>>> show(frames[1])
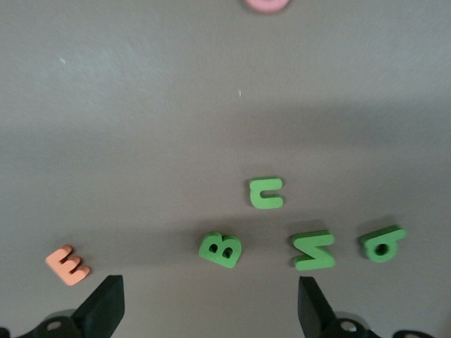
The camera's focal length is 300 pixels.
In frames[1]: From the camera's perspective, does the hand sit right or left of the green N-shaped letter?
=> left
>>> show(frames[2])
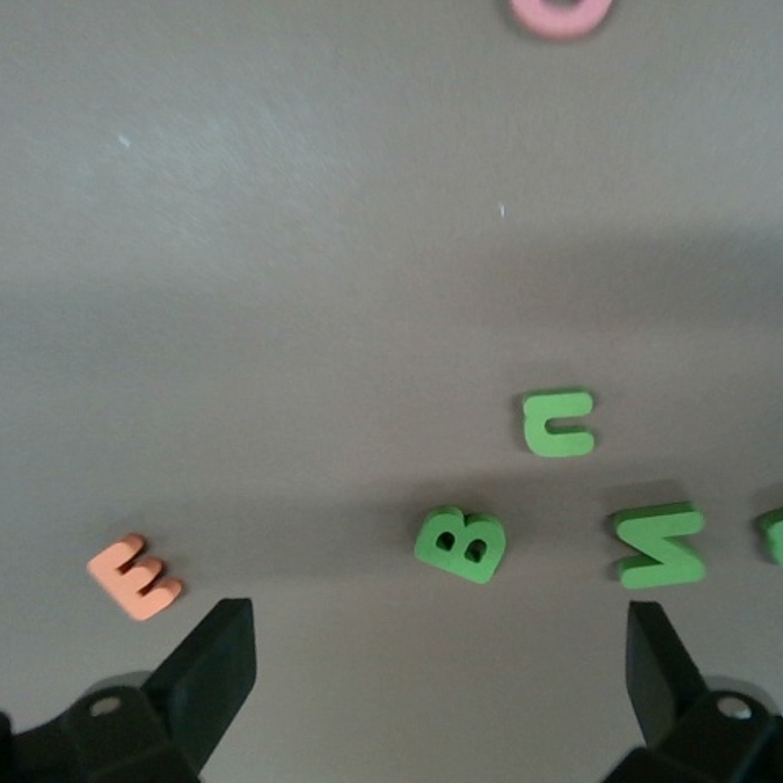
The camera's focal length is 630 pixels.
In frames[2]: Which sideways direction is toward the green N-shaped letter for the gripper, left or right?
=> right
